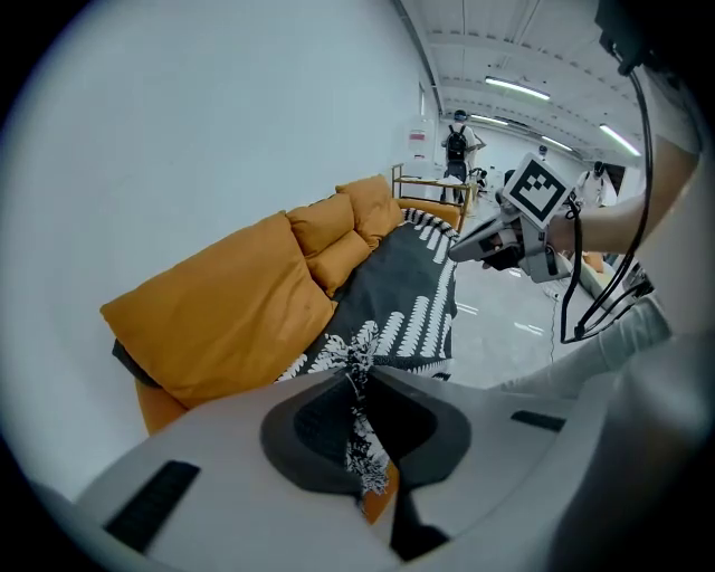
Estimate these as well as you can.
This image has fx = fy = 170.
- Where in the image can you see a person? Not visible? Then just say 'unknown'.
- (456, 144)
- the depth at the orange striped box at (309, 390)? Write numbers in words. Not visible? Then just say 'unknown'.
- unknown
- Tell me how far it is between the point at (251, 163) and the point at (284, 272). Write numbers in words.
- Thirty-seven centimetres
